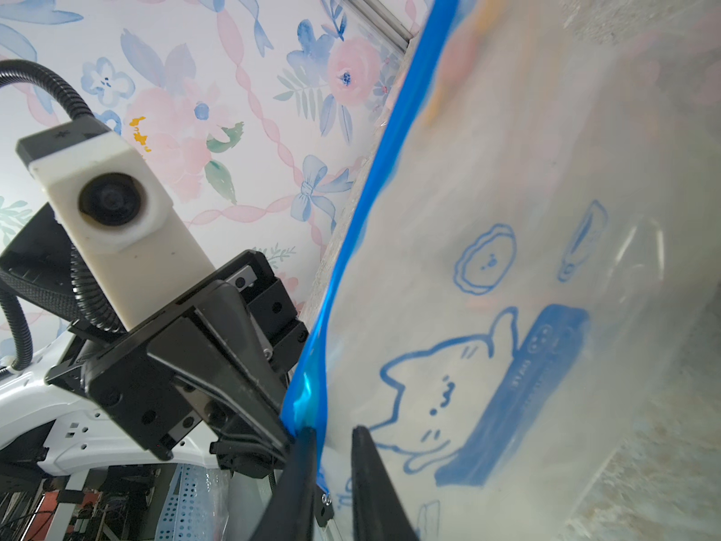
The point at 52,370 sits 225 mm from the camera.
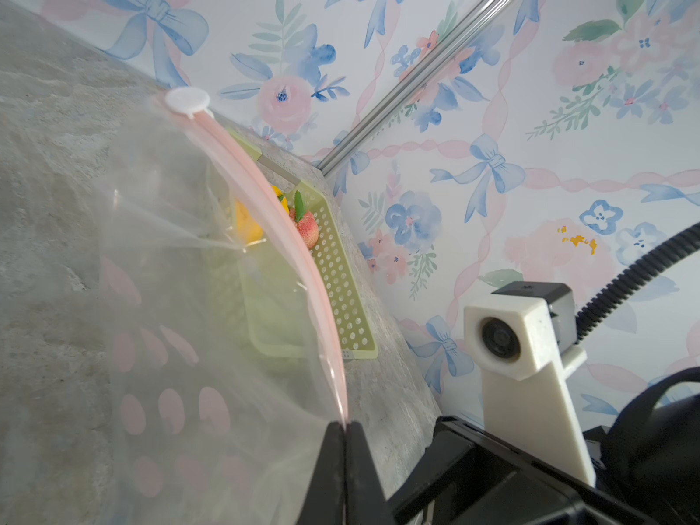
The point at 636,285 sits 147 mm from the camera.
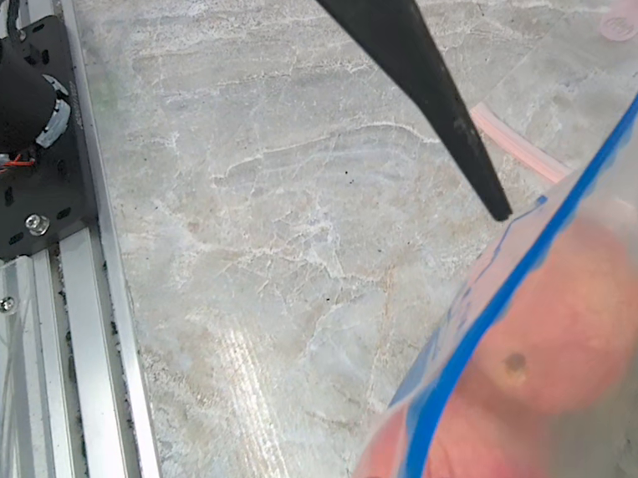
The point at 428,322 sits 311 mm from the camera.
